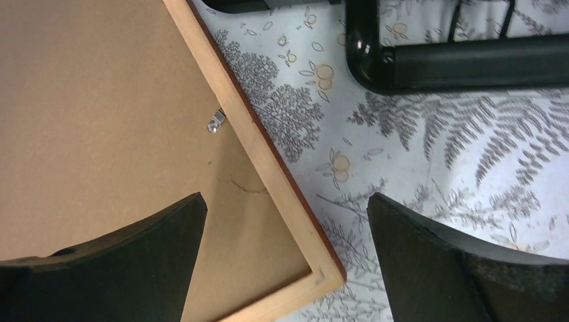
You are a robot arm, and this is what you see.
[INFO] remaining TCP advance to the board at pixel (113, 95) (inches): 4
[INFO] measured fingertip distance to the metal clip at pixel (218, 119) (inches): 3
